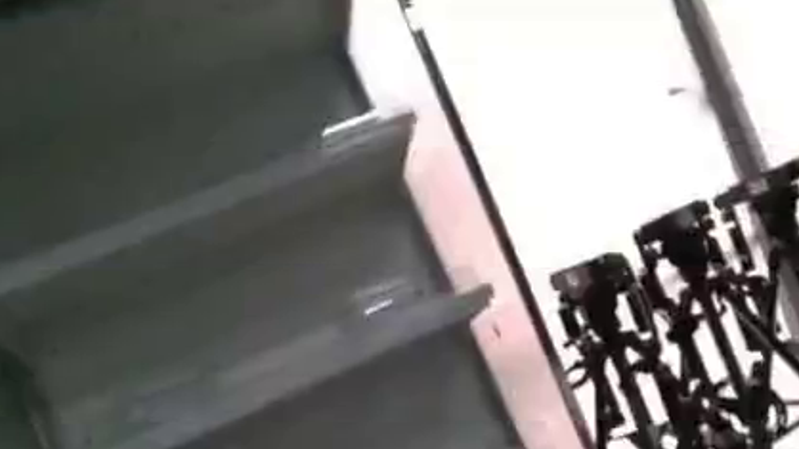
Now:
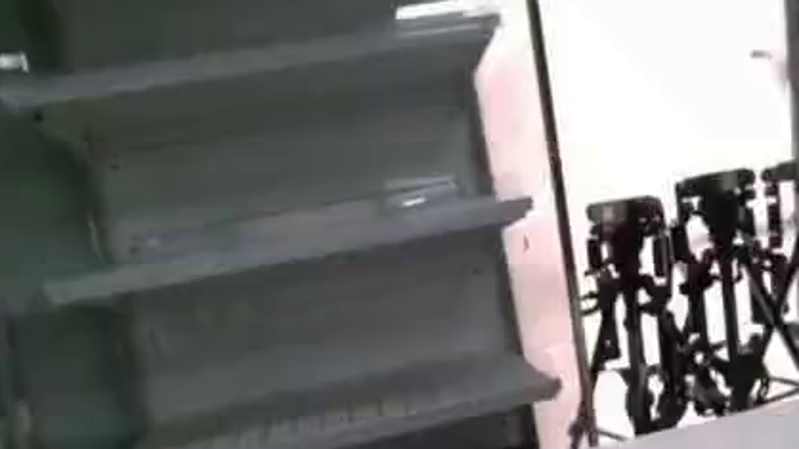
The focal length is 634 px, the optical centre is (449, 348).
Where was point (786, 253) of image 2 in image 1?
[762, 273]
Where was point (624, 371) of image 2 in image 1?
[632, 436]
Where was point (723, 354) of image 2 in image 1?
[729, 392]
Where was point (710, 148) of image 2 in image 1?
[651, 193]
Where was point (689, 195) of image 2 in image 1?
[649, 241]
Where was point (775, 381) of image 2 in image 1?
[790, 405]
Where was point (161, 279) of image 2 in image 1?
out of view
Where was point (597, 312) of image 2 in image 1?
[588, 381]
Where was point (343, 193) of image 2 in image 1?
[297, 324]
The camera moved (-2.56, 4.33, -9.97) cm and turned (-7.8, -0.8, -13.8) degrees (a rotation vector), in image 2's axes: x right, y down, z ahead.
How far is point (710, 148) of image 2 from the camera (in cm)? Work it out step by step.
In image 1: (651, 193)
Lens distortion: small
Without the rotation = (651, 193) rotated by (7.8, 0.8, 13.8) degrees = (712, 155)
Disparity in y = 155 - 148 = 7 px, too small to triangulate
Estimated depth ≈ 187.7 cm
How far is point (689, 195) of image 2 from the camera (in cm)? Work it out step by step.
In image 1: (649, 241)
Lens distortion: small
Without the rotation = (649, 241) rotated by (7.8, 0.8, 13.8) degrees = (695, 204)
Disparity in y = 204 - 195 = 9 px, too small to triangulate
Estimated depth ≈ 141.5 cm
